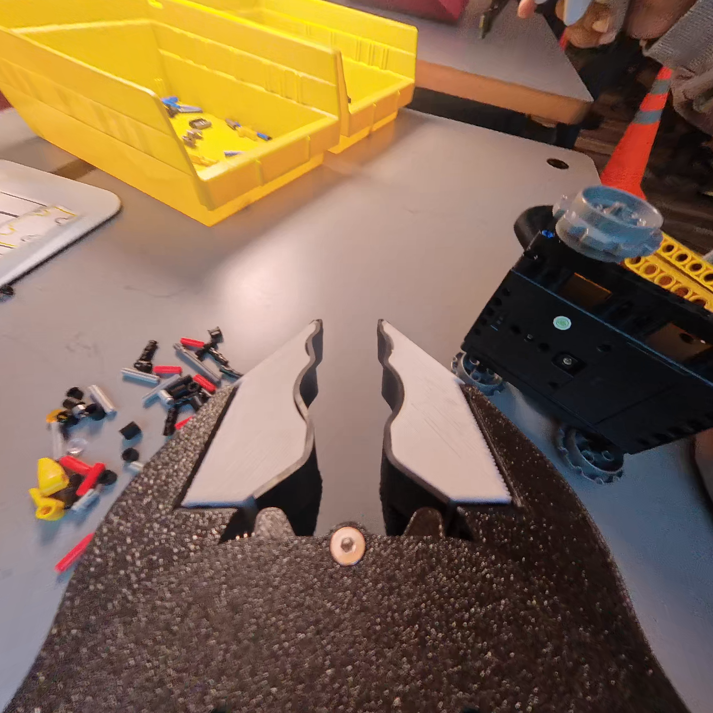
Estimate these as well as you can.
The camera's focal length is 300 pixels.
Prompt: Estimate how far from the lens the surface at (x=252, y=430) is.
Response: 7.9 centimeters.

Prompt: camera distance: the orange cone @ (x=636, y=127) less than the instruction sheet @ (x=46, y=220)? (yes/no)
Response: No.

Prompt: Is the surface at (x=425, y=291) nearer the camera than the surface at (x=485, y=37) is? (yes/no)
Response: Yes.

Prompt: Looking at this photo, what's the depth of the surface at (x=338, y=147)?
Response: 39.7 centimeters.

Prompt: Is the distance from the camera to the surface at (x=476, y=221) greater than the distance to the surface at (x=479, y=508)? (yes/no)
Response: Yes.

